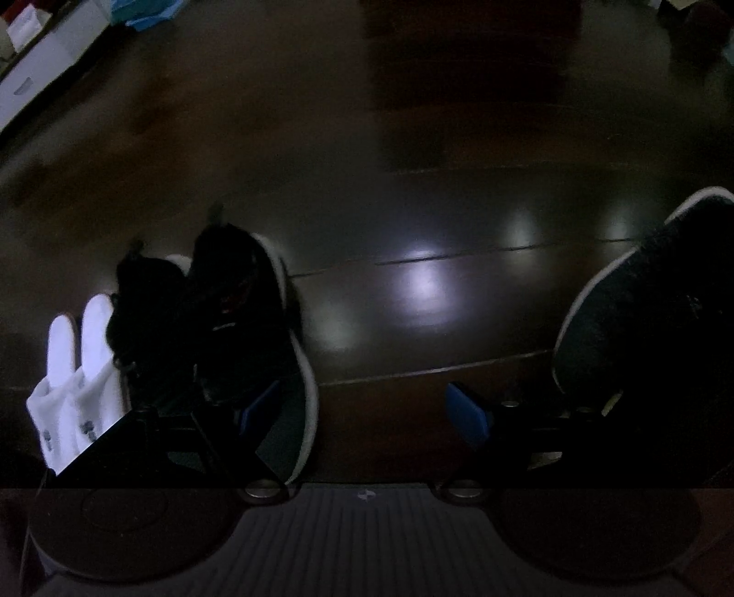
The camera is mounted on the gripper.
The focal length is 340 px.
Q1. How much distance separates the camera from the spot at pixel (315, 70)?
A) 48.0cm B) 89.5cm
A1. A

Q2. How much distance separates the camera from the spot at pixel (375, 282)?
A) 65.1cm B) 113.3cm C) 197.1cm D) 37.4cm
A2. D

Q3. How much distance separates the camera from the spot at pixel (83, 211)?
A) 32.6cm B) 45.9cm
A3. B

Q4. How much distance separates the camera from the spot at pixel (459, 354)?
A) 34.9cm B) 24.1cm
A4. A

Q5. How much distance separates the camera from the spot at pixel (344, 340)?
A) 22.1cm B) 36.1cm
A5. B

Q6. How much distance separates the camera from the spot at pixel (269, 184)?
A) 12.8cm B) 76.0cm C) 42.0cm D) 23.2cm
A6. C

